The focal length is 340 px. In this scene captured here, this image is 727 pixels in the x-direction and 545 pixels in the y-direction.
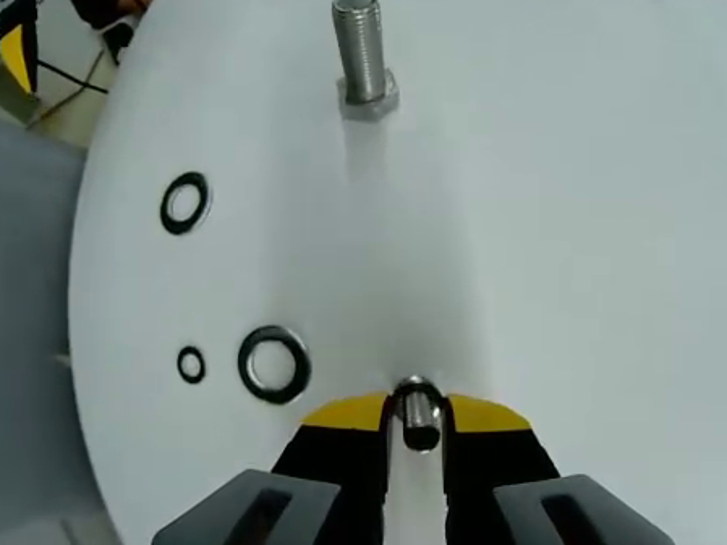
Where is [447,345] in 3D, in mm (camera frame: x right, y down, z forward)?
(35, 31, 140)

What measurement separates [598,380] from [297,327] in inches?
5.54

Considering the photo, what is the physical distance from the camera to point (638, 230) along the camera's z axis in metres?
0.14

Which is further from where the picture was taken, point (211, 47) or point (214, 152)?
point (211, 47)

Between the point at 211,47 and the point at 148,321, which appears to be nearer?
the point at 148,321

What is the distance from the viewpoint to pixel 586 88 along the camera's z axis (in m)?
0.15

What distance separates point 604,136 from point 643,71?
3.63 inches

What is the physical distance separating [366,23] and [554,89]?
0.12 m

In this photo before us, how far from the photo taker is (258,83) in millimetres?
181

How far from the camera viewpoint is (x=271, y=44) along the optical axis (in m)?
0.19

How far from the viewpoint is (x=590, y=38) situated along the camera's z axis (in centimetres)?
16.2

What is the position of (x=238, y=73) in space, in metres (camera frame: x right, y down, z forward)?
(-0.085, -0.126, 0.185)

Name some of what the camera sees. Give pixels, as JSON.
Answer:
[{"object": "small bolt", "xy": [415, 416]}]

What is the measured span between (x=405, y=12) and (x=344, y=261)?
0.17m

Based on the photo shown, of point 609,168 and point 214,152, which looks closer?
point 609,168

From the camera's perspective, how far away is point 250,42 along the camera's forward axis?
0.19 meters

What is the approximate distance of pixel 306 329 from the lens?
0.15 metres

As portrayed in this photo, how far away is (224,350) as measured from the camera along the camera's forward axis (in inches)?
5.98
